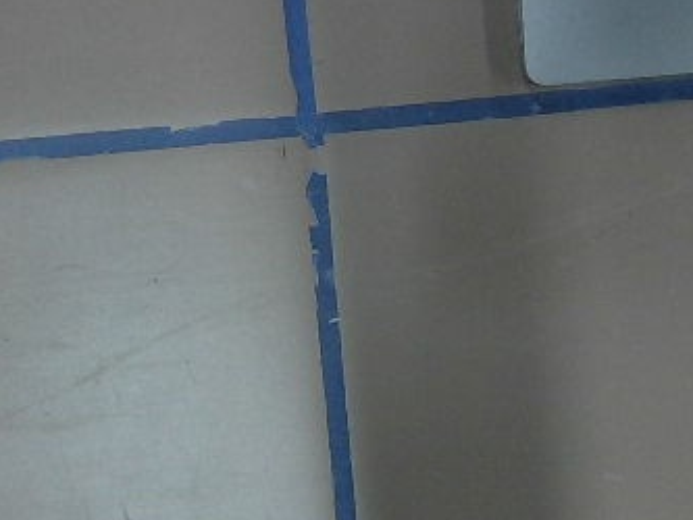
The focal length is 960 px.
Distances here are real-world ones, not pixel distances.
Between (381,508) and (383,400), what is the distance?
0.177 ft

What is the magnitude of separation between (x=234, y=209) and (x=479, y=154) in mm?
116

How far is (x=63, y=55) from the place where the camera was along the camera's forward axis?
17.32 inches

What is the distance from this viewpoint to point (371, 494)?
18.20 inches

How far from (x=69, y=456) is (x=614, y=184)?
288mm

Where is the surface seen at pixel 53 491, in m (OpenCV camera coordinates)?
(-0.142, 0.112, 0.458)

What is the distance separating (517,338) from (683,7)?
0.543 ft

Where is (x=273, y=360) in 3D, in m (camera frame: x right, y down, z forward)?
(-0.035, 0.048, 0.455)

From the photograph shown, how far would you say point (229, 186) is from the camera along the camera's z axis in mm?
447

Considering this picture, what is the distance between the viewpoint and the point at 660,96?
0.449 metres

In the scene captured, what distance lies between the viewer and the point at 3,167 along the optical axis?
44.3 cm

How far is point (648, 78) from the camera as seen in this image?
0.448 meters

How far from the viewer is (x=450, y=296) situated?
455 millimetres

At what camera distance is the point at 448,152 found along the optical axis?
44.9 cm

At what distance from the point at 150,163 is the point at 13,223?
0.070 metres

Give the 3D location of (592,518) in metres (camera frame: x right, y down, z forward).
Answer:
(0.120, 0.127, 0.467)

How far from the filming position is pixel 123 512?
46.0 cm

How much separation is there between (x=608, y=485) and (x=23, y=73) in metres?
0.336
